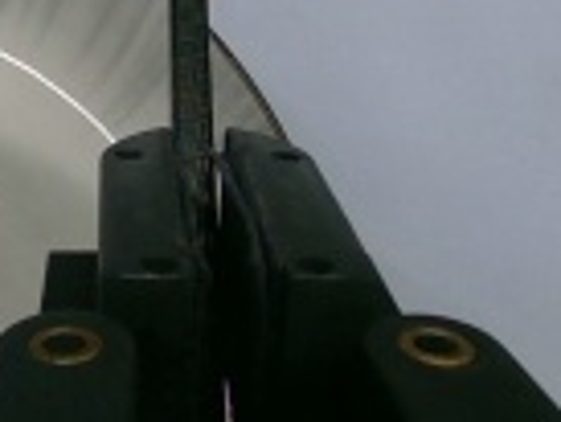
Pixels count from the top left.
How much farther than the spot at (x=182, y=305) is the plate at pixel (x=55, y=51) from the camera? [millimetres] The camera's distance to the plate at pixel (x=55, y=51) is greater than its distance to the spot at (x=182, y=305) by 84 mm.
Does the spot at (x=452, y=239) or the spot at (x=75, y=38) sit farther from the camera? In terms of distance to the camera, between the spot at (x=452, y=239) and the spot at (x=75, y=38) the larger belongs to the spot at (x=452, y=239).
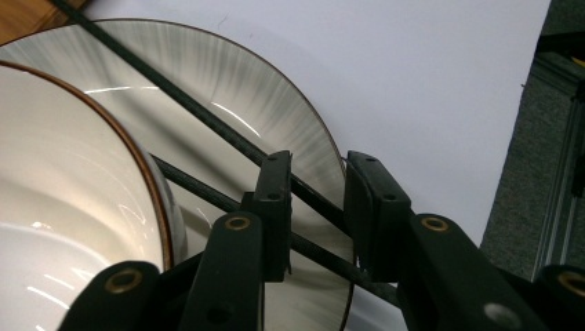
How much farther than the spot at (x=264, y=215) is the grey-streaked plate at pixel (x=242, y=83) from the camera? [millimetres] The camera's distance to the grey-streaked plate at pixel (x=242, y=83) is greater than its distance to the spot at (x=264, y=215) by 60 mm.
Does the spot at (x=298, y=309) or the spot at (x=457, y=179) sit farther from the camera? In terms of distance to the camera, between the spot at (x=298, y=309) and the spot at (x=457, y=179) the larger belongs to the spot at (x=457, y=179).
